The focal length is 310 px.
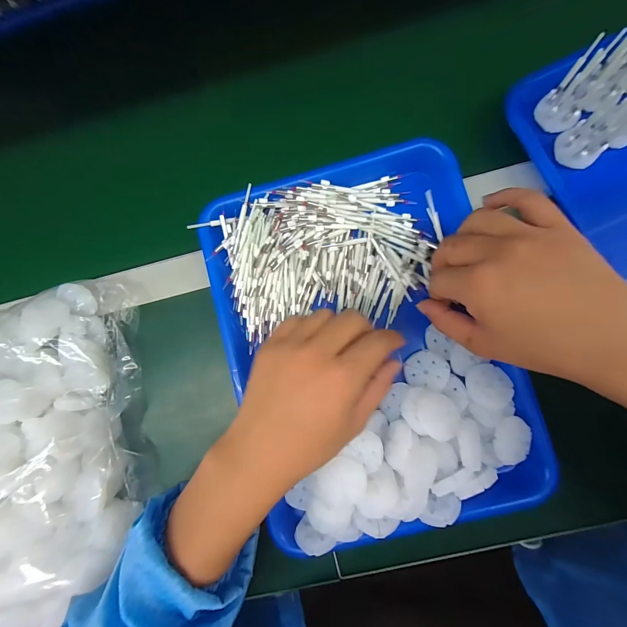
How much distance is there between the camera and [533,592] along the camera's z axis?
243 mm

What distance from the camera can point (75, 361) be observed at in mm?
289

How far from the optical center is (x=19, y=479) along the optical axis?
0.252 meters

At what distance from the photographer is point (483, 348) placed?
0.226 meters

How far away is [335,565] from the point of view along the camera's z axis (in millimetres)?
289

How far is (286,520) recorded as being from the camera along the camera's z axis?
27.9cm

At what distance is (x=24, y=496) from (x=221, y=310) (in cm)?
21.0

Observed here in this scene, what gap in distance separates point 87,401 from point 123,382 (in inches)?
1.22

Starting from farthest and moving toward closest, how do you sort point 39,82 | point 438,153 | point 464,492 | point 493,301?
point 39,82
point 438,153
point 464,492
point 493,301

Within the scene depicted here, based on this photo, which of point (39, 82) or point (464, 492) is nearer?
point (464, 492)

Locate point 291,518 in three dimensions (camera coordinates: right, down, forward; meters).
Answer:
(-0.019, 0.183, 0.281)

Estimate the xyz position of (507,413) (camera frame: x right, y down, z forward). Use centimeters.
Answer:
(16.5, 8.5, 26.5)

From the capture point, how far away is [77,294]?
30.9cm

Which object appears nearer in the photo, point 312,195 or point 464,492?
point 464,492

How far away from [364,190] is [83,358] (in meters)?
0.310

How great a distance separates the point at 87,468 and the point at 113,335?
12.2 cm

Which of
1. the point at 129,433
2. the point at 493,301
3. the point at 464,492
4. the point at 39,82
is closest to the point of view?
the point at 493,301

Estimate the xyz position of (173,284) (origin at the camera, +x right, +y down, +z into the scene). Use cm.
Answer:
(-14.9, -3.1, 33.4)

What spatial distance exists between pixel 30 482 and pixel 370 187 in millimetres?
389

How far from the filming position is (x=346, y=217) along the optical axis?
292 mm

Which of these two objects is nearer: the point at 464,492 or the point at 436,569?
the point at 464,492

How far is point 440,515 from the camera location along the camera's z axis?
256mm

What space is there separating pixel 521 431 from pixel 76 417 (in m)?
0.394
